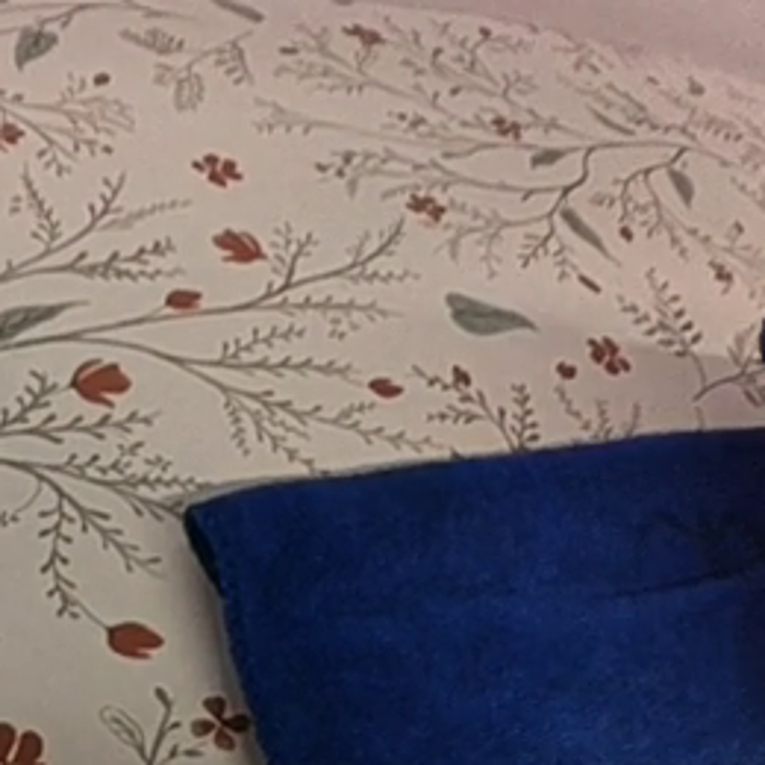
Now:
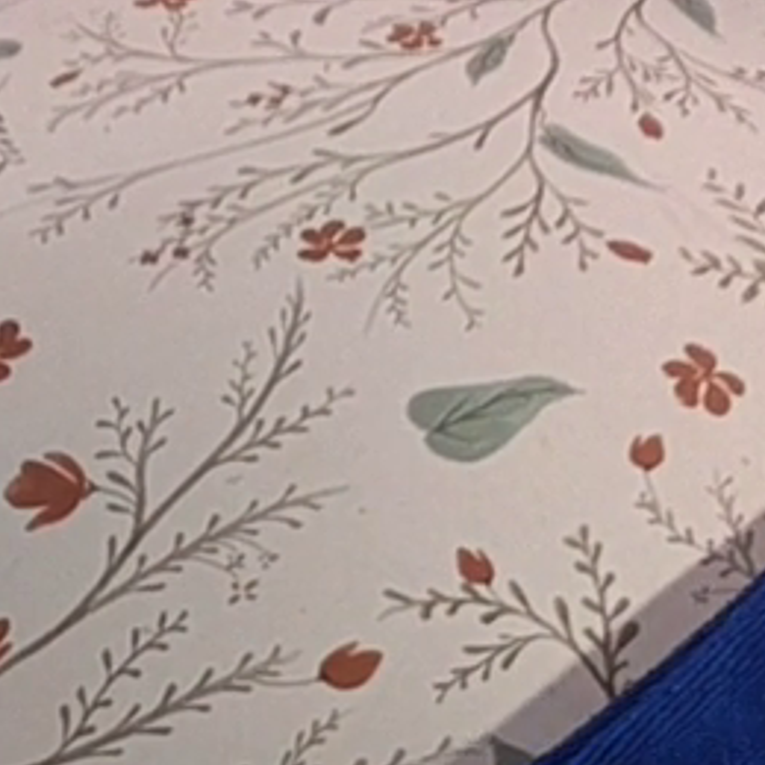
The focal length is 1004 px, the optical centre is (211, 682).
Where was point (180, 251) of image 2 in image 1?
[340, 172]
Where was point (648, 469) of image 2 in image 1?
[564, 377]
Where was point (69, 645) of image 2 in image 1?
[235, 318]
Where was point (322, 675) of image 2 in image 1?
[370, 385]
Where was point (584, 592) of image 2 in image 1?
[515, 410]
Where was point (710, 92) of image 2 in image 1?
[670, 232]
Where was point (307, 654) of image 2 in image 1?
[364, 373]
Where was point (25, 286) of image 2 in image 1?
[243, 147]
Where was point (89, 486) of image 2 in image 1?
[262, 255]
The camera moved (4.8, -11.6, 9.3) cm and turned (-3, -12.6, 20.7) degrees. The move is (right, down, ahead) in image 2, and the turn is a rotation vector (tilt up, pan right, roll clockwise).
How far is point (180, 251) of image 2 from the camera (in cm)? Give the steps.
Match in image 1: (340, 172)
Lens distortion: too large to triangulate
Depth ≈ 20.0 cm
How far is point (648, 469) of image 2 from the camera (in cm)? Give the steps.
Match in image 1: (564, 377)
Lens distortion: too large to triangulate
Depth ≈ 16.5 cm
